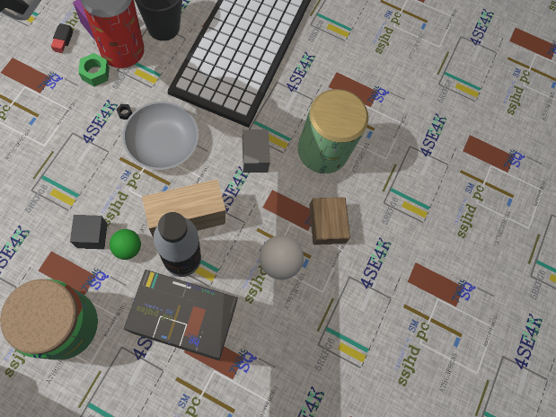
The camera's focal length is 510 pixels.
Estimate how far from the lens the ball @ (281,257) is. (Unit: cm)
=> The ball @ (281,257) has a depth from the camera of 63.1 cm.
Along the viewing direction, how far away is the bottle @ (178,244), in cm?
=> From the lens, the bottle @ (178,244) is about 54.6 cm away.
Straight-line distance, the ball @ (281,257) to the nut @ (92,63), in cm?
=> The vector from the ball @ (281,257) to the nut @ (92,63) has a length of 40.4 cm.
